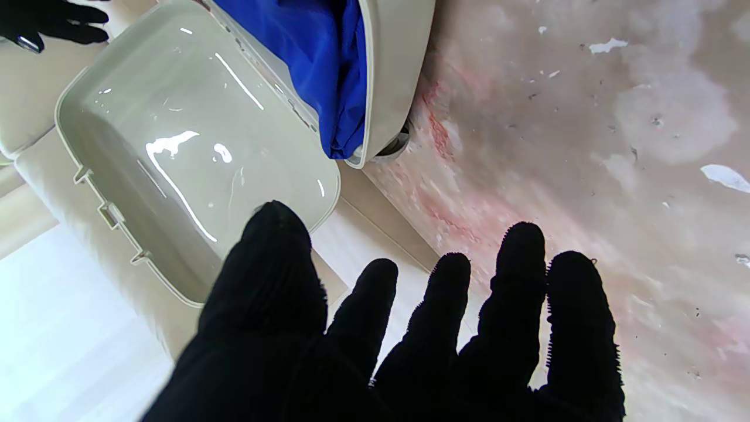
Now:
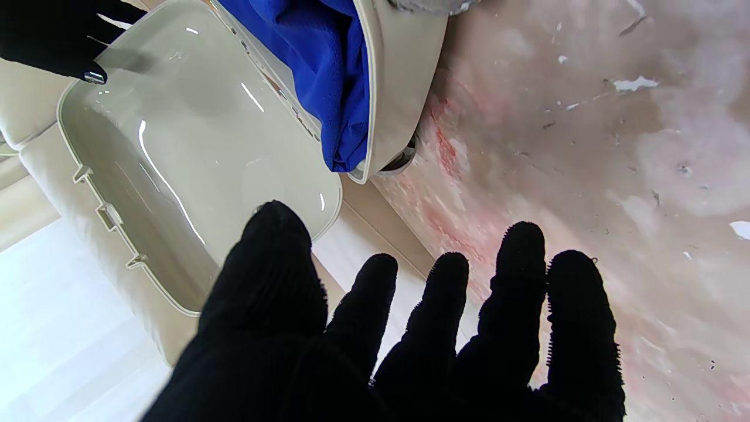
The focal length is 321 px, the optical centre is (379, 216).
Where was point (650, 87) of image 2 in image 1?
[621, 47]
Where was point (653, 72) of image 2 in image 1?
[623, 33]
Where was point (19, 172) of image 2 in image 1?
[16, 180]
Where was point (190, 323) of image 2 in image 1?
[192, 319]
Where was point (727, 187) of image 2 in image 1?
[695, 133]
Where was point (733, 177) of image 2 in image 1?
[699, 124]
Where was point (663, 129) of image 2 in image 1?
[636, 85]
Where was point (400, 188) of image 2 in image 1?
[395, 178]
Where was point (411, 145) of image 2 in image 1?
[405, 131]
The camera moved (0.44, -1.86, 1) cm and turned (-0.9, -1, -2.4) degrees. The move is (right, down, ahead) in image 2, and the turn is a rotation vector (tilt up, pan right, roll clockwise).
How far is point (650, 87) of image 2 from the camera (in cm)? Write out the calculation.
In image 1: (621, 47)
Lens distortion: small
Corrected for the turn = (621, 47) rotated by (0.9, 1, 2.4) degrees = (639, 49)
Parallax in y = 49 - 87 = -38 px
Pixels from centre = 49 - 216 = -167 px
Depth = (focal length * move down - pixels from centre * move ahead) / parallax = (321 * (-1.86) - (-167) * 1) / (-38) = (-597.06 - (-167)) / (-38) = -430.06 / (-38) = 11.3 cm
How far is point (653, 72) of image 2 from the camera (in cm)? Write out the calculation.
In image 1: (623, 33)
Lens distortion: small
Corrected for the turn = (623, 33) rotated by (0.9, 1, 2.4) degrees = (642, 34)
Parallax in y = 34 - 72 = -38 px
Pixels from centre = 34 - 216 = -182 px
Depth = (focal length * move down - pixels from centre * move ahead) / parallax = (321 * (-1.86) - (-182) * 1) / (-38) = (-597.06 - (-182)) / (-38) = -415.06 / (-38) = 10.9 cm
